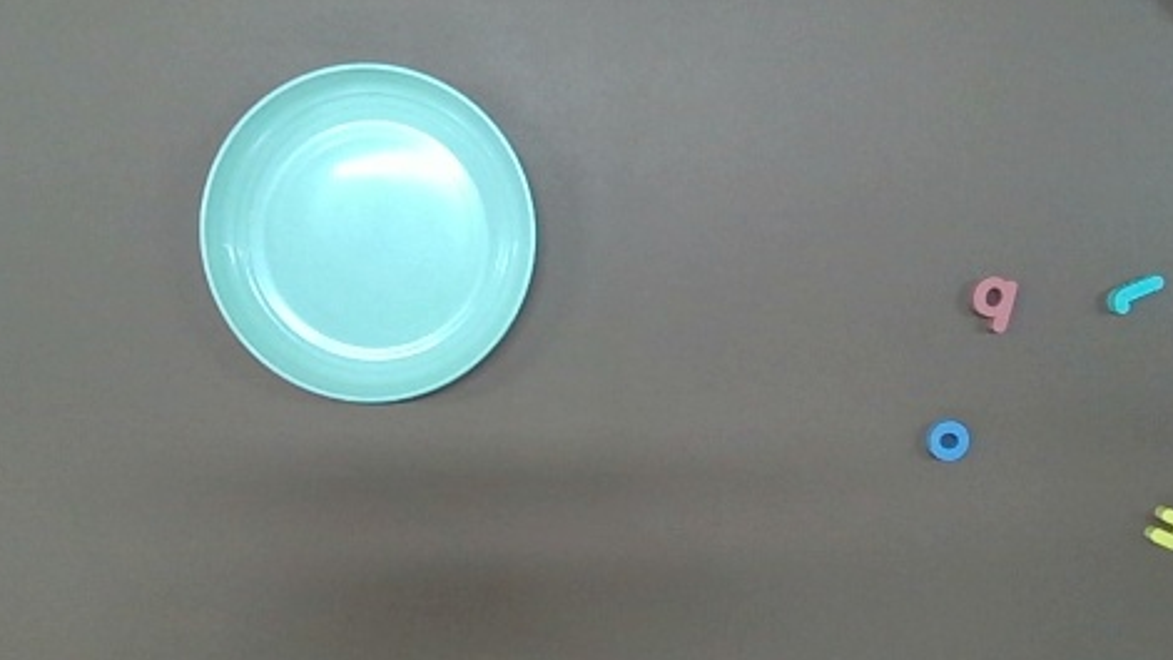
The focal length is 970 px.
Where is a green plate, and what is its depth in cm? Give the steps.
Location: (367, 217)
Edge pixels: (367, 66), (367, 402)
Apparent span = 402 - 66 = 336 px
Real span ≈ 19.8 cm
Depth = focal length × real span / apparent span = 970 × 19.8 / 336 = 57.2 cm
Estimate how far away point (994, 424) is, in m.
0.602
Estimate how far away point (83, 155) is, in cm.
58.5
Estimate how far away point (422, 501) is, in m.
0.609
